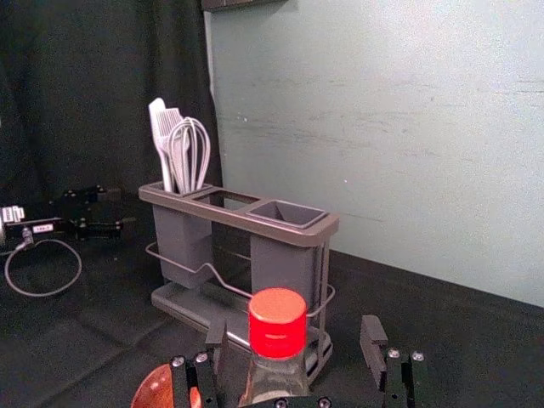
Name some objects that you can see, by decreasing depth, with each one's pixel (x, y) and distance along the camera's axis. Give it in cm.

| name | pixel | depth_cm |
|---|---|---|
| gray utensil holder | [184, 239] | 38.3 |
| gray utensil holder | [297, 216] | 33.4 |
| gray utensil holder | [274, 263] | 31.3 |
| bottle with red cap | [277, 316] | 15.7 |

